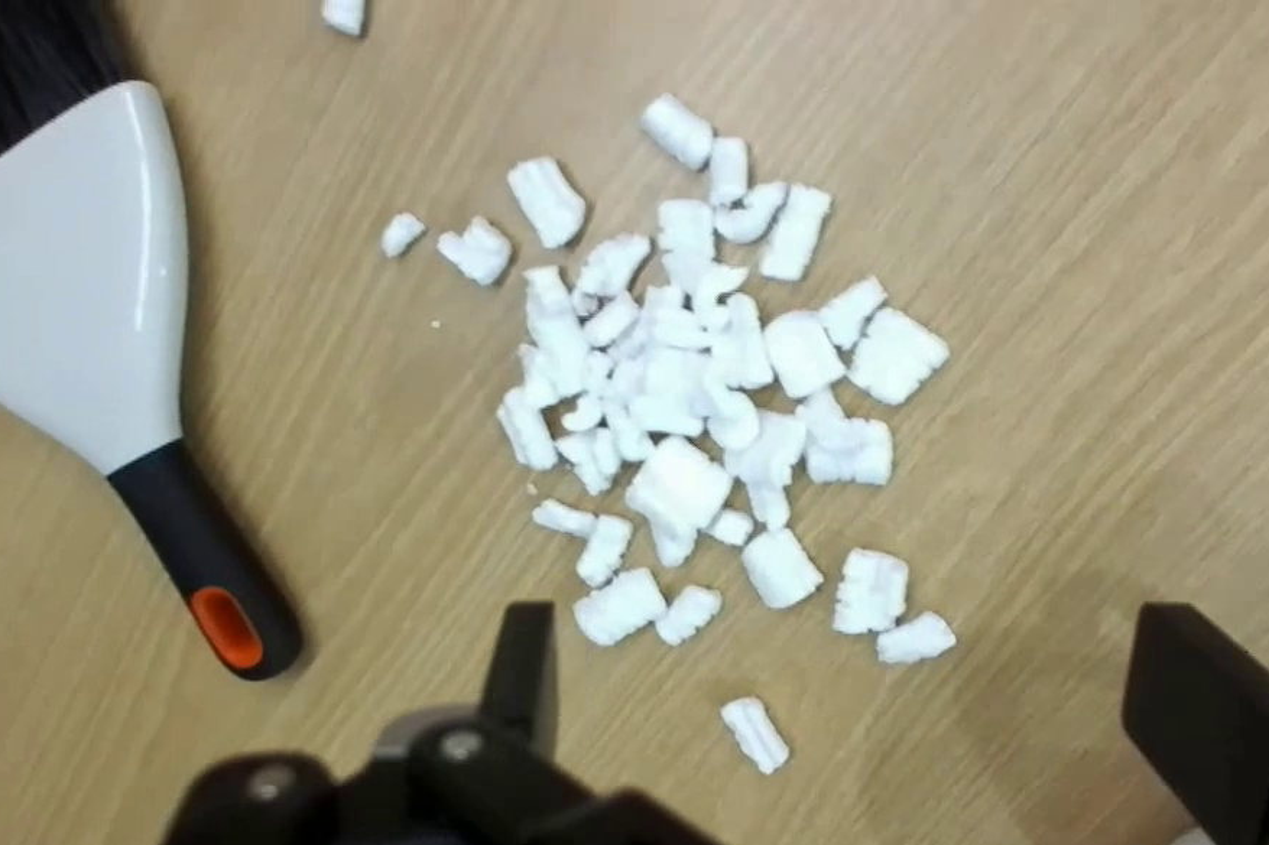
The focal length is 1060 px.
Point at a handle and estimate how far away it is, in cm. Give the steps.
Location: (243, 611)
Edges: (142, 456), (280, 672)
Size in pixels = √((280 - 142)² + (672 - 456)²) = 256 px
Actual size ≈ 10.0 cm
Depth = focal length × actual size / size in pixels = 1060 × 10.0 / 256 = 41.4 cm
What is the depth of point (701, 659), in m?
0.413
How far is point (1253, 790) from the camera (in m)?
0.128
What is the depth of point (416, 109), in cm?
39.3
